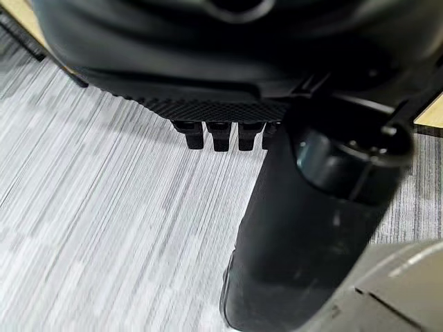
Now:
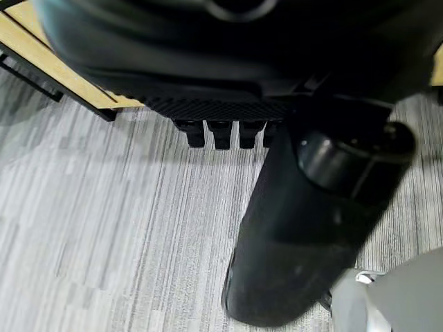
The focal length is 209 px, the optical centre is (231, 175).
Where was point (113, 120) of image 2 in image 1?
[86, 86]
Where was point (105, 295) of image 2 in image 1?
[34, 242]
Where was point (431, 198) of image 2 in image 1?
hidden
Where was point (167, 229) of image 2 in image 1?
[108, 191]
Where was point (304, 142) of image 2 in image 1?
on the gripper
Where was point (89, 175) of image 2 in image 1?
[49, 132]
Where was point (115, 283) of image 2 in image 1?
[46, 233]
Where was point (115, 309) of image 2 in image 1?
[39, 256]
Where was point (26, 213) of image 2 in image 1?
out of view
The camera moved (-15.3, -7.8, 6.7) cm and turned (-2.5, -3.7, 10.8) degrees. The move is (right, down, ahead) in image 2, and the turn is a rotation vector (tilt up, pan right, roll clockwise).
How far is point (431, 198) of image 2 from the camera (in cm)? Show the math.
Same point in image 1: hidden, so can't triangulate
Estimated depth: about 51.4 cm
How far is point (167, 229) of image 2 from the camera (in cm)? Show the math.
Same point in image 1: (108, 191)
Lens distortion: small
With the camera's turn undone = (108, 191) rotated by (2.5, 3.7, -10.8) degrees = (130, 202)
Disparity in x = 130 - 167 = -37 px
Pixels from centre = 130 - 231 = -101 px
Depth = (focal length * move right - pixels from centre * move ahead) / disparity = (209 * (-15.3) - (-101) * 6.7) / (-37) = (-3197.7 - (-676.7)) / (-37) = -2521 / (-37) = 68.1 cm
